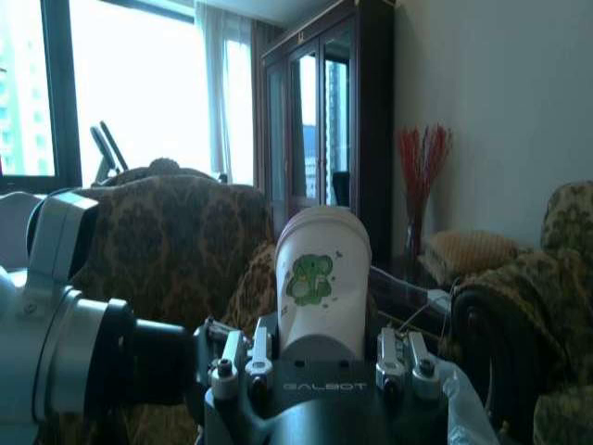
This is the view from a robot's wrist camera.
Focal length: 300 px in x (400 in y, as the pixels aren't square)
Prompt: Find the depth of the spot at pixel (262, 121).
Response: 11.9 feet.

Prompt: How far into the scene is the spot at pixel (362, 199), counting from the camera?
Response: 8.0 feet.

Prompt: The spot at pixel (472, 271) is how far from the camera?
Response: 5.1 feet.

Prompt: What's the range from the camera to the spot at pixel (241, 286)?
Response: 4.6 feet.

